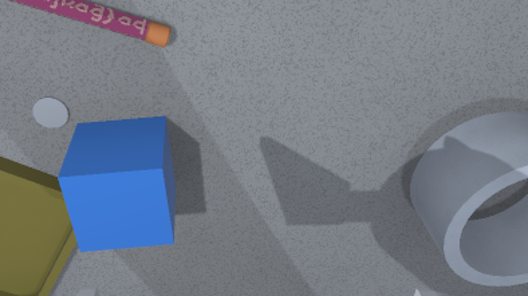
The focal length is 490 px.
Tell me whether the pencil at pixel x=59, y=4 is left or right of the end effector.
My answer: left.

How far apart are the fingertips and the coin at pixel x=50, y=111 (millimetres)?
184 millimetres, roughly.

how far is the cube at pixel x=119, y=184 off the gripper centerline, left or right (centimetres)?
My estimate is 5.6 centimetres left.

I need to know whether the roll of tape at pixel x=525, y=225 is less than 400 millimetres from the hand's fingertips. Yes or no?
Yes

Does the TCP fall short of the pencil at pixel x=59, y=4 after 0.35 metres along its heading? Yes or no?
No

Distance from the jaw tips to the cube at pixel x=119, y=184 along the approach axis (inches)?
4.1 inches ahead.

